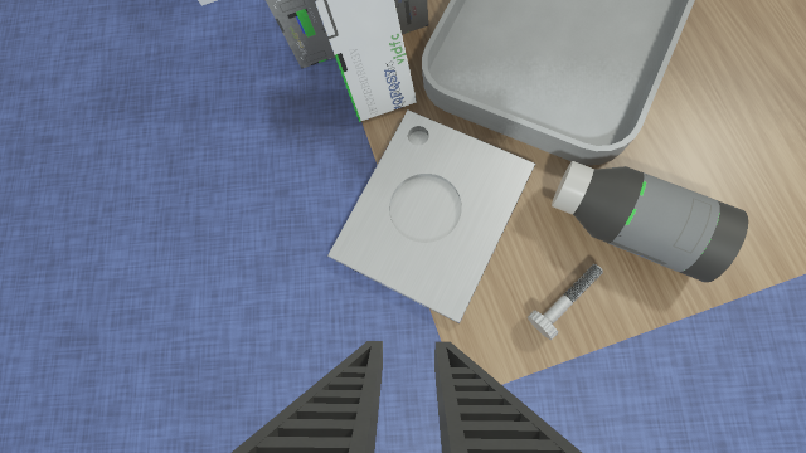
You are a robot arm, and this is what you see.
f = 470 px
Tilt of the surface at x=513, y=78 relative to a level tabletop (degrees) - 0 deg
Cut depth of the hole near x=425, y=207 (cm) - 0.5 centimeters
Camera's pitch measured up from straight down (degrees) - 16 deg
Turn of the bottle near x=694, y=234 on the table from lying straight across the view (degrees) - 25 deg
